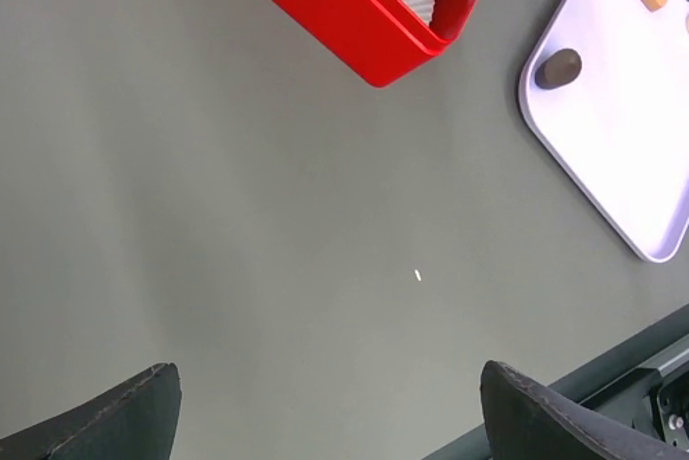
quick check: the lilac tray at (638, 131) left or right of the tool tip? I'm going with right.
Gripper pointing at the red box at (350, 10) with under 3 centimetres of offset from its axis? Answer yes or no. Yes
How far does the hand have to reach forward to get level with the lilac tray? I'd say 33.3 centimetres.
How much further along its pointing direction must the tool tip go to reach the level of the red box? 22.4 centimetres or so.
